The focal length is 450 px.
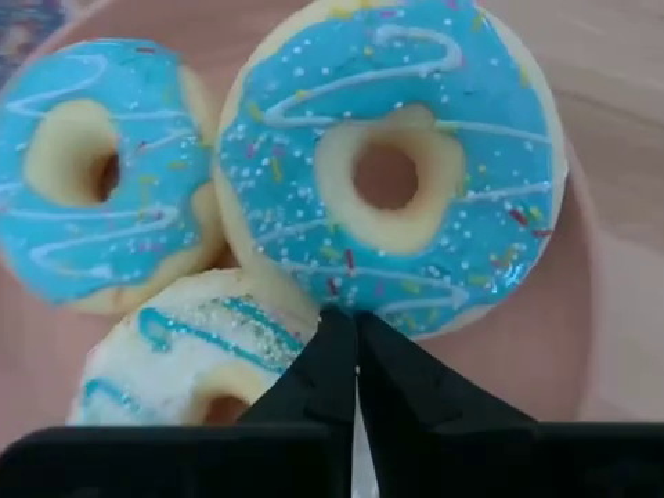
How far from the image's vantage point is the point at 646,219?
0.424ft

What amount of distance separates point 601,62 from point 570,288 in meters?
0.07

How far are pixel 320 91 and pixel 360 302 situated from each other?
0.158ft

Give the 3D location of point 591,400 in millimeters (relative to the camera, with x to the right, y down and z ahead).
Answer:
(71, 41, 125)

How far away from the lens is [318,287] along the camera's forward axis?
0.10 metres

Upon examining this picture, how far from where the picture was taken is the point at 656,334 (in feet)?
0.41

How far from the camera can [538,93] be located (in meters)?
0.10

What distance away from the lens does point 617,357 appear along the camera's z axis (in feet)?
0.42

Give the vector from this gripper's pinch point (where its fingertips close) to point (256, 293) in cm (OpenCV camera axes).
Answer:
(-2.4, -0.8, 0.1)

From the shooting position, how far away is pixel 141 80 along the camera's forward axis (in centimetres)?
12.0

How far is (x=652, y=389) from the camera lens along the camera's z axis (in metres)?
0.12

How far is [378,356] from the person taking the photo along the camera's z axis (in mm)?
82

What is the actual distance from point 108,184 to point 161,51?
0.140 feet

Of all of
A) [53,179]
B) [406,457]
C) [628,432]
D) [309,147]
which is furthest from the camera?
[53,179]

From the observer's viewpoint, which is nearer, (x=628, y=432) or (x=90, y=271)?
(x=628, y=432)

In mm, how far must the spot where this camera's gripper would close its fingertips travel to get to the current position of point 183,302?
43

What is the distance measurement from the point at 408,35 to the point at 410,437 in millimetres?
81

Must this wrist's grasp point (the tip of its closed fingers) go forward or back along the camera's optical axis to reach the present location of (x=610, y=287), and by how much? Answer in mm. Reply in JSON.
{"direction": "forward", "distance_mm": 19}

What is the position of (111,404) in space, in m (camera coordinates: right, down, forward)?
(-0.056, 0.040, 0.111)

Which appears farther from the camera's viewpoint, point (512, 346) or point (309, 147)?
point (512, 346)

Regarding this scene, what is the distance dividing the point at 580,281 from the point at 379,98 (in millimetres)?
75

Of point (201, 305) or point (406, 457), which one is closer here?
point (406, 457)

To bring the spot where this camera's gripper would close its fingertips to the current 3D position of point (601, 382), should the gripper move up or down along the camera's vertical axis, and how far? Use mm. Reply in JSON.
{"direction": "down", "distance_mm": 18}

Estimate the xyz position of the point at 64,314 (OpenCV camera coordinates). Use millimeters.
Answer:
(-97, 24, 157)

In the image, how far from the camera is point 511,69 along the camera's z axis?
10.1 centimetres

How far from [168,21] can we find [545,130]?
5.31 inches

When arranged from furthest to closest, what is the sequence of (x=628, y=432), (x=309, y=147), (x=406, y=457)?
1. (x=309, y=147)
2. (x=406, y=457)
3. (x=628, y=432)
